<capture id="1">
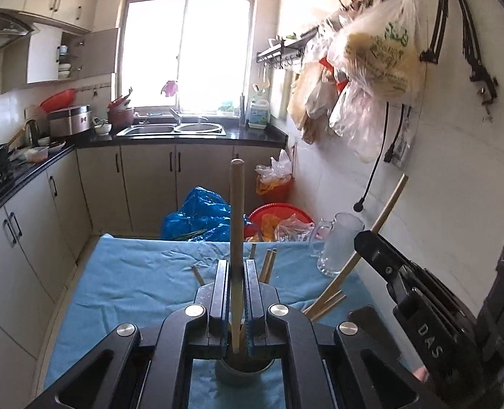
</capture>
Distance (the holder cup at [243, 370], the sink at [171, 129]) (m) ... 1.55
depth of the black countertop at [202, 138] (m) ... 1.32
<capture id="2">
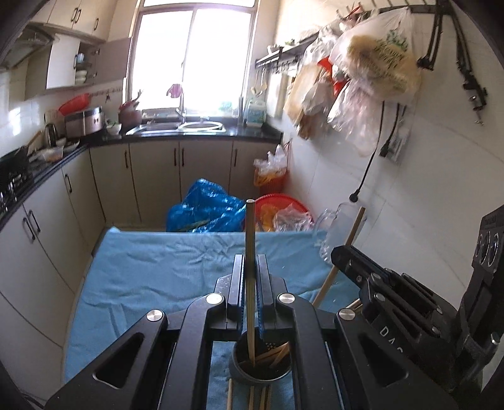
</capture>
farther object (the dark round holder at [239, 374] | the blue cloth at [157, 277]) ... blue cloth
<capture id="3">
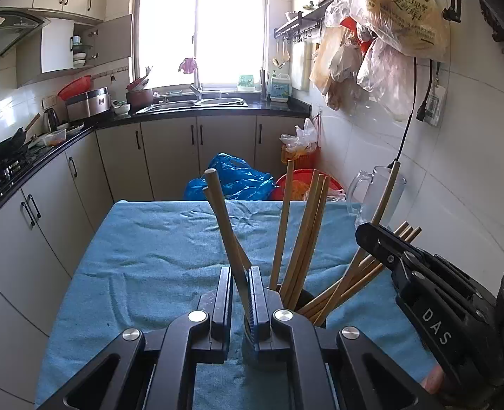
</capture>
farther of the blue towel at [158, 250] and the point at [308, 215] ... blue towel at [158, 250]
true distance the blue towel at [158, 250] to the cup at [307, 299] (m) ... 0.29
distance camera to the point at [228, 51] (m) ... 1.50
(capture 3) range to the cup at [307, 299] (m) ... 0.21
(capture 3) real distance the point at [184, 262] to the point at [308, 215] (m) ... 0.26
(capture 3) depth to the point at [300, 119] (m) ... 1.30
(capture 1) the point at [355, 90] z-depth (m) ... 0.56
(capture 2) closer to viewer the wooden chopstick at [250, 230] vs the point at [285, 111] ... wooden chopstick at [250, 230]
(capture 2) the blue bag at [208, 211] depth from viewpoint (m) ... 0.79
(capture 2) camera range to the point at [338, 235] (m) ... 0.45
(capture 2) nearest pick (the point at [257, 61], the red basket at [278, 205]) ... red basket at [278, 205]
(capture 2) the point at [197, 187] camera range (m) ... 0.87
